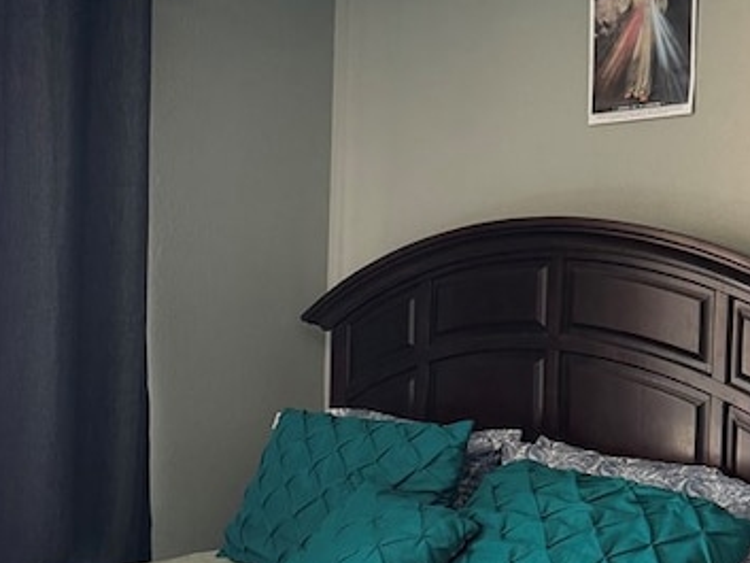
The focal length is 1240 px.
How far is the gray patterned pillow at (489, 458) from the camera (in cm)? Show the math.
Edges: (454, 498), (522, 432)
True size ≈ 23.5 cm
Size in pixels = √((522 − 454)² + (498 − 432)²) = 95 px
Distance from the camera = focal length × true size ÷ size in pixels = 1240 × 23.5 ÷ 95 = 306.7 cm
